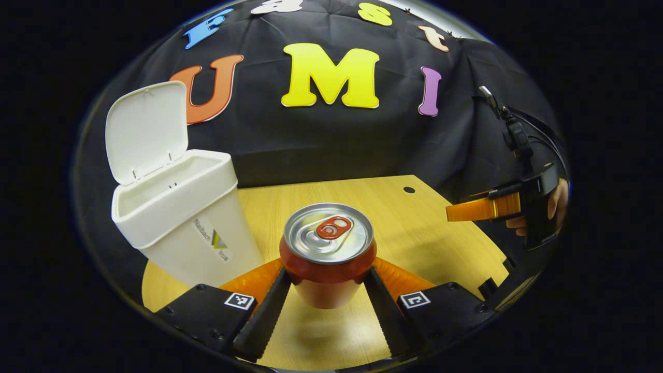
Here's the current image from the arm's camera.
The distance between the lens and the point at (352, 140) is 590 millimetres.
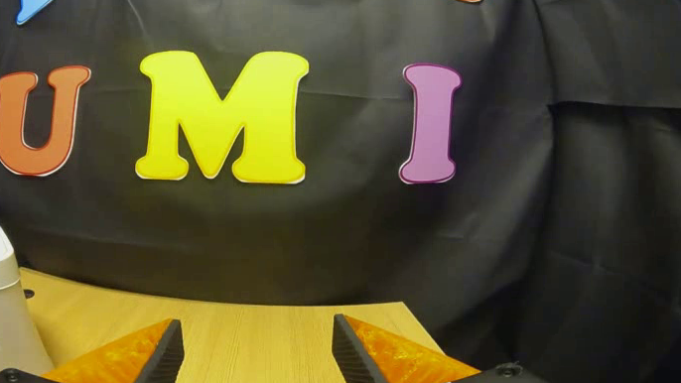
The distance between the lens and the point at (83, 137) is 528 millimetres.
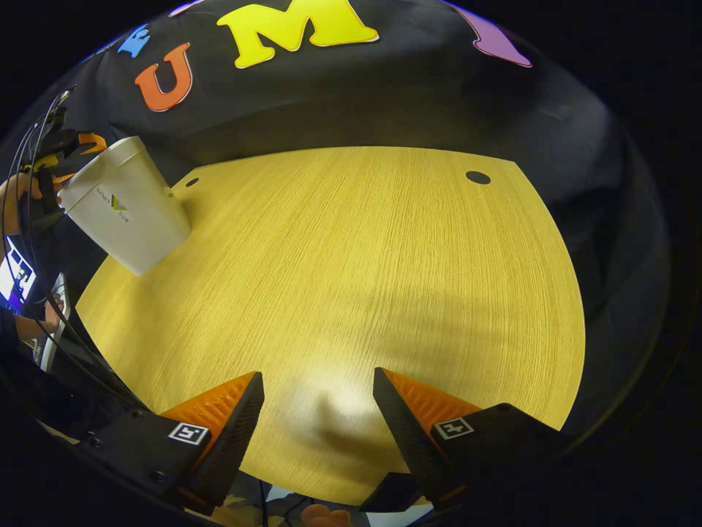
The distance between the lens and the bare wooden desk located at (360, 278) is 308 millimetres.
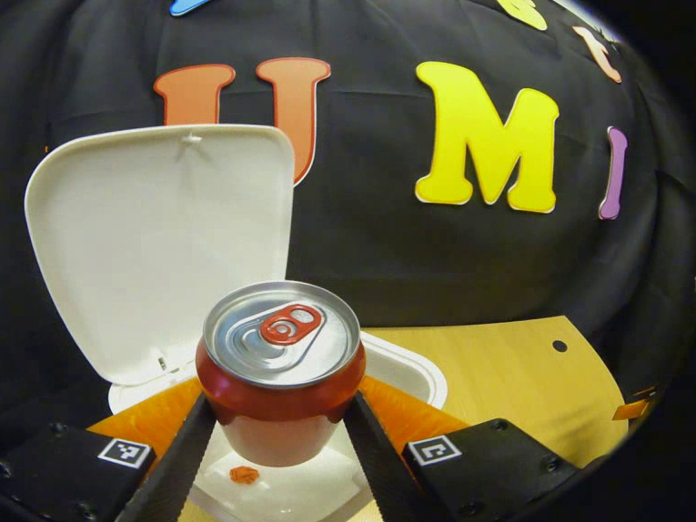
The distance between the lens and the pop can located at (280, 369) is 87 millimetres.
